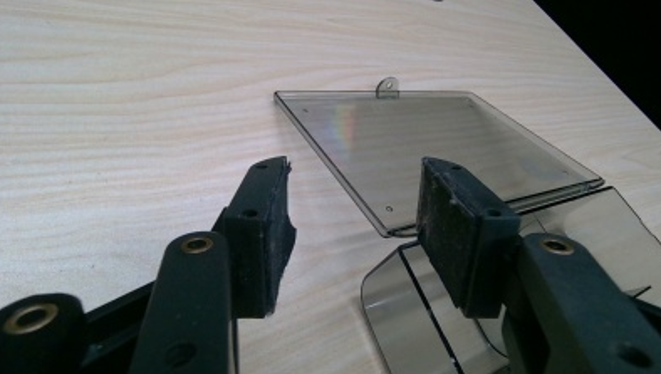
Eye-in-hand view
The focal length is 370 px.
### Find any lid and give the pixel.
[428, 141]

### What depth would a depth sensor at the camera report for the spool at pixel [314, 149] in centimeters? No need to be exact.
This photo doesn't show any spool.

